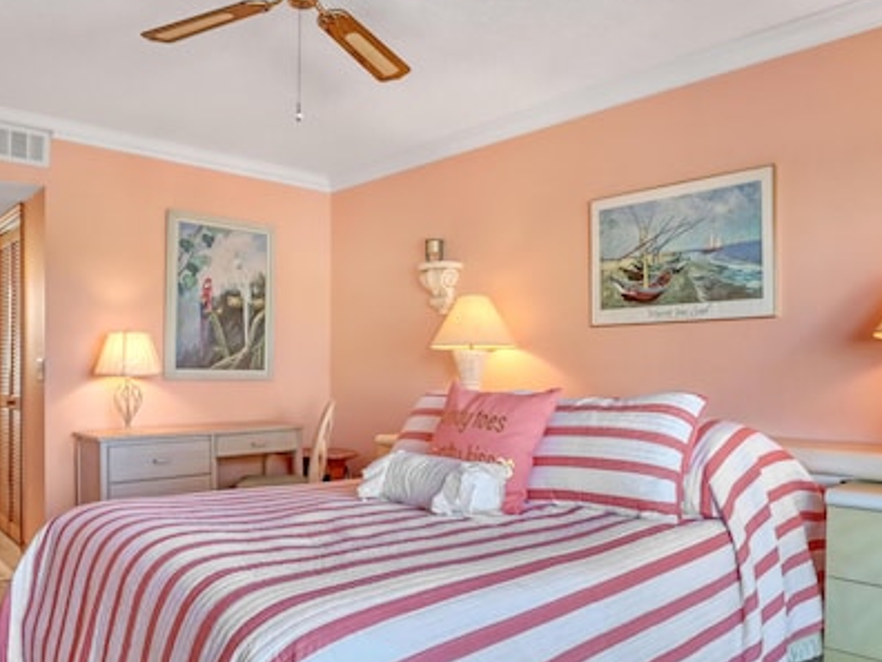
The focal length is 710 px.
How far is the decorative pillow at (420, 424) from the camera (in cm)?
302.7
